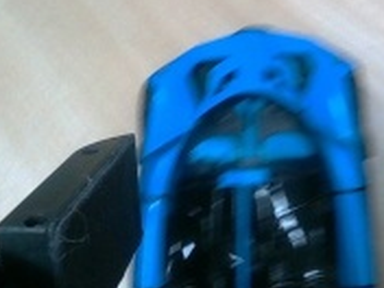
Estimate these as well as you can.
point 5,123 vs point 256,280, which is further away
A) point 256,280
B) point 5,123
B
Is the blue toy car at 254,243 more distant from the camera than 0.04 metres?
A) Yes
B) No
A
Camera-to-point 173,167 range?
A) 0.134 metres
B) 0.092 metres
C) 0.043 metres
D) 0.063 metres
A
